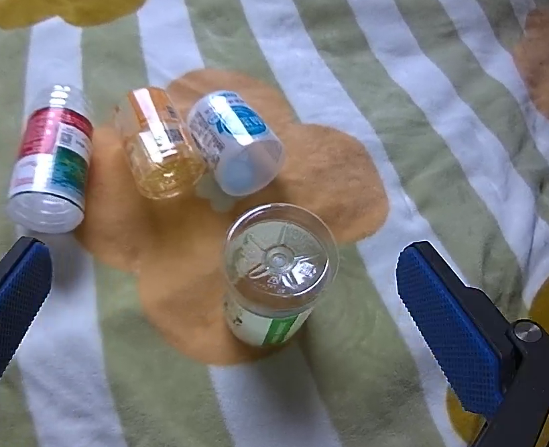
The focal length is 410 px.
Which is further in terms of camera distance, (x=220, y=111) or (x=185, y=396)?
(x=220, y=111)

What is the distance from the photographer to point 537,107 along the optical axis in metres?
0.464

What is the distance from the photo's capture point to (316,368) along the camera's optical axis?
0.291 metres

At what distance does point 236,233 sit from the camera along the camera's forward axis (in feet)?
0.762

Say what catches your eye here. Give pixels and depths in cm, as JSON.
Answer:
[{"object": "flowered blanket", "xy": [293, 37], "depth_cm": 46.6}, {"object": "red-green cup", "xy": [51, 160], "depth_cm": 27.9}, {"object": "orange cup", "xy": [158, 144], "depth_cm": 30.9}, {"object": "blue-labelled cup", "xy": [236, 141], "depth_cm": 31.1}, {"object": "green-labelled cup", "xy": [276, 275], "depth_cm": 21.7}]

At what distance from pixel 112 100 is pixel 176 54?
98 millimetres

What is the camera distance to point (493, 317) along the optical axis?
0.086m

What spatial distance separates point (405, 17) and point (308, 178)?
309mm

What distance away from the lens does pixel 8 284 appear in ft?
0.288

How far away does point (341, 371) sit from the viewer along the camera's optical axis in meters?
0.289

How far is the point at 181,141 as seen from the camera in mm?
316

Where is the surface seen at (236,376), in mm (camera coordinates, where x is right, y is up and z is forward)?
(-24, -111, 282)

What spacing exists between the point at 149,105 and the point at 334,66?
0.766 feet

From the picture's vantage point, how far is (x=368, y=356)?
0.294 meters

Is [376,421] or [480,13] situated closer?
[376,421]

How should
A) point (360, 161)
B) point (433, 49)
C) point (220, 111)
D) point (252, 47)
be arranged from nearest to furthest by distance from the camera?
point (220, 111), point (360, 161), point (252, 47), point (433, 49)

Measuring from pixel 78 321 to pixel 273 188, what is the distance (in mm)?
195

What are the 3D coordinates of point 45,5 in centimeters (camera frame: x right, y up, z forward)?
(-30.7, 28.0, 43.4)
